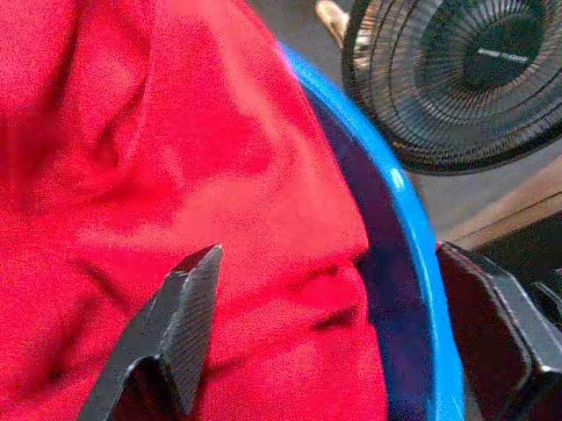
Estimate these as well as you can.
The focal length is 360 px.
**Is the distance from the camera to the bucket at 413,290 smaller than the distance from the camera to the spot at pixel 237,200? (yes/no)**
no

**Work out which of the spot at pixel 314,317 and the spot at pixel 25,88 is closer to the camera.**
the spot at pixel 25,88

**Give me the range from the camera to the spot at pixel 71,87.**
approx. 111mm

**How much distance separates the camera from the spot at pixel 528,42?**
approx. 374mm

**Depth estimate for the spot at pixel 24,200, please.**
approx. 121mm

